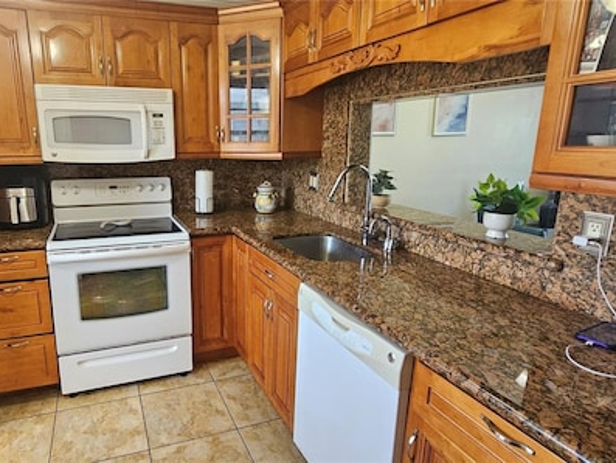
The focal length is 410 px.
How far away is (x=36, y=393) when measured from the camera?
2106 millimetres

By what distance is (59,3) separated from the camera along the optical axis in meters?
1.99

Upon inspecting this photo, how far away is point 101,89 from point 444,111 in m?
1.80

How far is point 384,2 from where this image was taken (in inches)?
60.9

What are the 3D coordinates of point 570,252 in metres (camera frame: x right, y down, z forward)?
(0.78, 0.06, 1.40)

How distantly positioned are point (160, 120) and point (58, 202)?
2.70ft

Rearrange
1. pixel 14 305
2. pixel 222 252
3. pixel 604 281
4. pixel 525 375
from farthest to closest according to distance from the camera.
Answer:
pixel 222 252 > pixel 14 305 > pixel 604 281 > pixel 525 375

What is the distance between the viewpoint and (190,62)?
2.39m

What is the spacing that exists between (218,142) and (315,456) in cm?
181

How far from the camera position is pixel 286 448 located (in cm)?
194

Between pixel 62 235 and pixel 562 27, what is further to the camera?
pixel 62 235

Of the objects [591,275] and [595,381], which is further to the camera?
[591,275]

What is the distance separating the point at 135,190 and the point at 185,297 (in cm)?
83

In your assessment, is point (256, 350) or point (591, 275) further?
point (256, 350)

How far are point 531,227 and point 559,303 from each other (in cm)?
41

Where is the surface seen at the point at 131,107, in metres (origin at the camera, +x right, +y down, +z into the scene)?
(-1.01, -0.70, 2.22)

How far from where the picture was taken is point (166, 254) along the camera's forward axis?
215 centimetres

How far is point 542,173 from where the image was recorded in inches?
45.8

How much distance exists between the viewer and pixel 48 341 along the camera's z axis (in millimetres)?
2002

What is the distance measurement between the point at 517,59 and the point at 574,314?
2.75 feet

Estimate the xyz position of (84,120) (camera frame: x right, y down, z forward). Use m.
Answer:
(-1.25, -0.62, 2.13)

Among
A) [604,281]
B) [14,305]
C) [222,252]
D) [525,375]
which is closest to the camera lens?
[525,375]

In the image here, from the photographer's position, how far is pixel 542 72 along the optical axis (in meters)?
1.46
